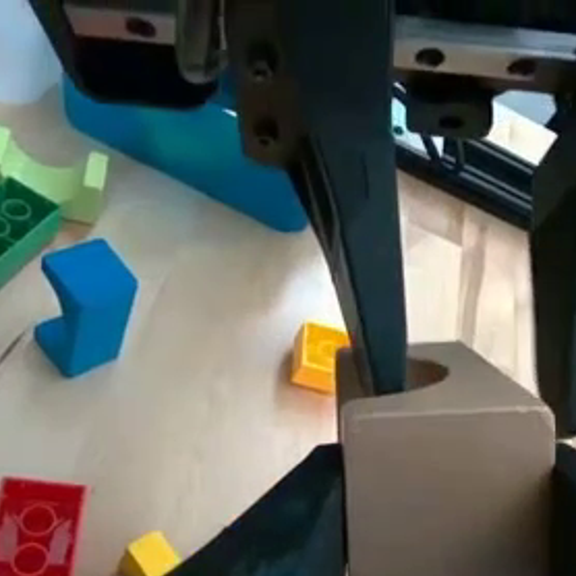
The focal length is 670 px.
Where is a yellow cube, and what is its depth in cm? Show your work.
Position in the image: (139, 566)
Edges: (123, 575), (169, 544)
Size in pixels = √((169 - 123)² + (575 - 544)²) = 55 px
True size ≈ 2.4 cm
Depth = focal length · true size / size in pixels = 670 · 2.4 / 55 = 29.2 cm
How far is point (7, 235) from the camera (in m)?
0.331
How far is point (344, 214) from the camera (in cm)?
11.9
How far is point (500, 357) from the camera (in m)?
0.474
